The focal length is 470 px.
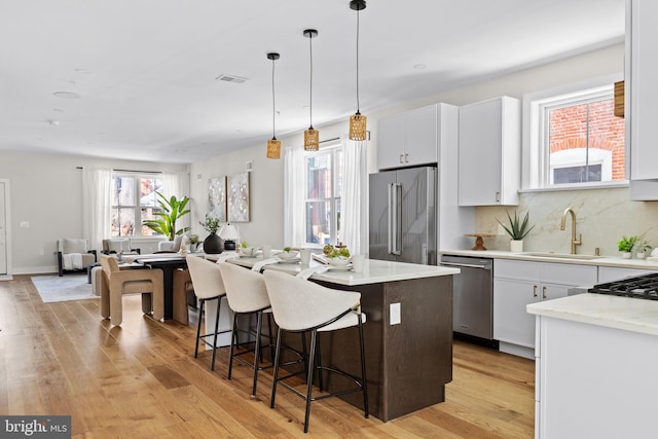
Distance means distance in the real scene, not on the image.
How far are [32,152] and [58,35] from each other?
7439 millimetres

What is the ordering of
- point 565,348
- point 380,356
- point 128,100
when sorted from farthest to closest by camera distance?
1. point 128,100
2. point 380,356
3. point 565,348

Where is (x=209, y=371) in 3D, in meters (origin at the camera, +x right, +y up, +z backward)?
(-0.91, -1.16, -3.61)

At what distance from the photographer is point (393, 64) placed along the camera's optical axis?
4.38m

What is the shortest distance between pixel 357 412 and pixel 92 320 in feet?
12.9

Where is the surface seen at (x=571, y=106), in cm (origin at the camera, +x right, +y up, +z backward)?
(219, 102, -429)

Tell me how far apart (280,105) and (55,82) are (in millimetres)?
2454

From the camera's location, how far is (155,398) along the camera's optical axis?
10.1ft

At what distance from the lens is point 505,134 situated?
440 cm

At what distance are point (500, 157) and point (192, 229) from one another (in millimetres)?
8738

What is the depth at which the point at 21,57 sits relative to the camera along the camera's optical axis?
165 inches

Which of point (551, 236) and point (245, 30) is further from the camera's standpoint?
point (551, 236)

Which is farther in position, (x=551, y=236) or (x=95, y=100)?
(x=95, y=100)

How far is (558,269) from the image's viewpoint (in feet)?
12.2

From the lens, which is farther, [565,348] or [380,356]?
[380,356]

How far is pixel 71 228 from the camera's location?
34.1 feet

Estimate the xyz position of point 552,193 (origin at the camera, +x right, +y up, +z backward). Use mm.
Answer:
(2050, 236, -4348)

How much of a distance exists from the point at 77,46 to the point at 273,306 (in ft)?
9.47

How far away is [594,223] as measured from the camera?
4.05 m

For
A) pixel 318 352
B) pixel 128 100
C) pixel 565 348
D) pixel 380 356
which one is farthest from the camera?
pixel 128 100

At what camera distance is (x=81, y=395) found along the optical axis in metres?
3.11

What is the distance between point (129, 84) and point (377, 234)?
3102 mm

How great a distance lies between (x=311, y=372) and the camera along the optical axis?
2.57 m
